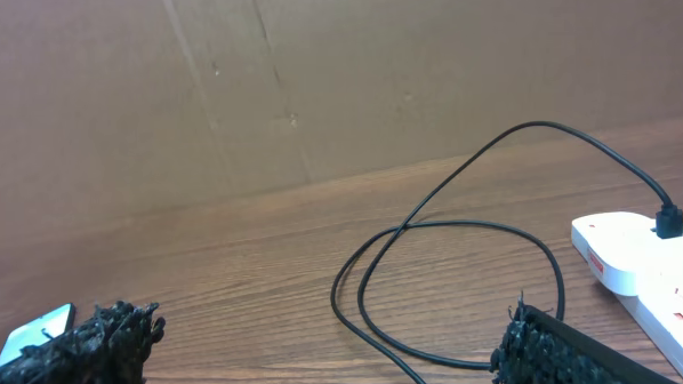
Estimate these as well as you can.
[request] Can you tell how far the spot at x=602, y=64 is from the camera, in millimetres?
[reply] Approximately 534 mm.
[request] Can you tell how far the brown cardboard wall at x=311, y=76 is from the camera, in millimetres?
[reply] Approximately 586 mm.
[request] Can you tell how far the spot at x=279, y=40 is from the camera, in millimetres?
[reply] Approximately 567 mm.
[request] Can you tell how far the spot at x=649, y=5 is from the camera, in millimetres?
[reply] Approximately 496 mm.
[request] Can you tell how far the spot at x=87, y=1 is from the camera, in millimetres?
[reply] Approximately 566 mm.
[request] Can you tell how far the spot at x=142, y=349 is from the camera, in millimetres?
[reply] Approximately 90 mm.
[request] Can you tell if the spot at x=375, y=287 is more than 200 mm away from the camera? (yes/no)
[reply] Yes.
